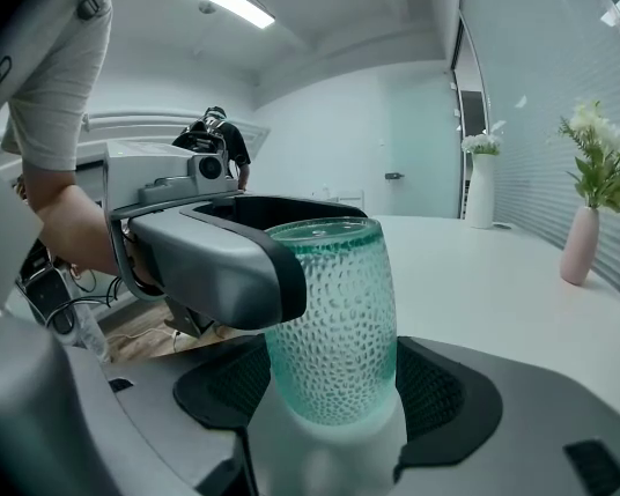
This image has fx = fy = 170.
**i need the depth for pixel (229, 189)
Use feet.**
It's 0.5 feet away.

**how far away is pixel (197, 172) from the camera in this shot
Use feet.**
Maybe 0.4 feet.

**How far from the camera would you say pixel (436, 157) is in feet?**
Depth: 5.0 feet.

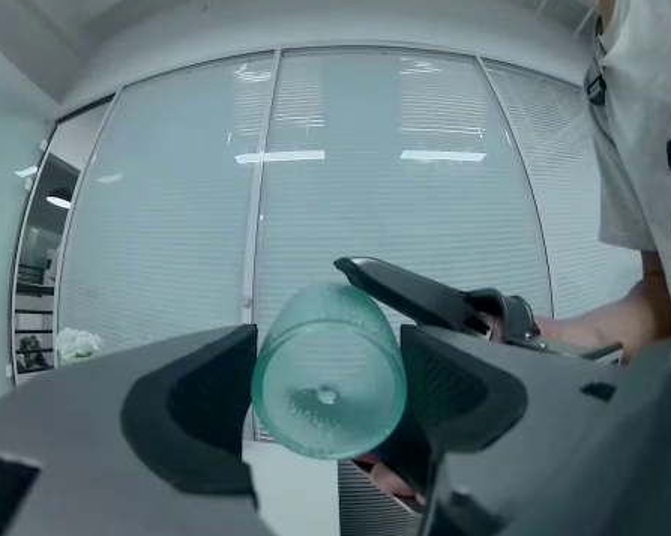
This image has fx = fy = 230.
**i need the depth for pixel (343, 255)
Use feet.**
It's 2.4 feet away.

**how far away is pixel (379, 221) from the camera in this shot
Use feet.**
Maybe 2.4 feet.

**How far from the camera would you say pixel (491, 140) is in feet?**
Depth: 2.5 feet.

